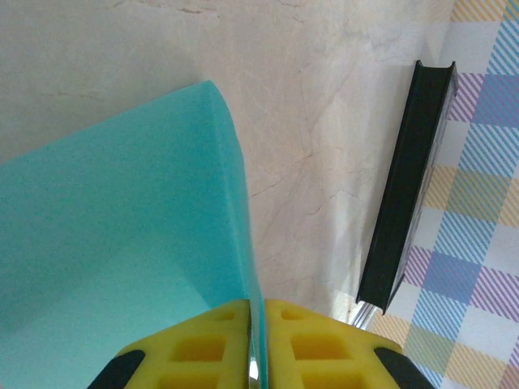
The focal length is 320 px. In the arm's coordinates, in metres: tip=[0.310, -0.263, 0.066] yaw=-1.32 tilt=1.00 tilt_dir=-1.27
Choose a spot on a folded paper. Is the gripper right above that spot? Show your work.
Folded paper: pixel (122, 228)
Spot straight below the gripper: (163, 271)
Error right in the picture: about -0.011 m
Error up in the picture: about 0.022 m
Picture right, in the arm's axes = (cos(yaw), sin(yaw)) = (cos(-1.32), sin(-1.32)) = (0.248, -0.969)
Picture up, in the arm's axes = (-sin(yaw), cos(yaw)) = (0.969, 0.248)
Move = error right * picture right + error up * picture up = -0.011 * (0.248, -0.969) + 0.022 * (0.969, 0.248) = (0.019, 0.016) m
Goal = tip + move = (0.310, -0.263) + (0.019, 0.016) = (0.329, -0.247) m
Distance to move = sqrt(0.019^2 + 0.016^2) = 0.025 m
Lined up (within 0.02 m)? 0.025 >= 0.02, so no
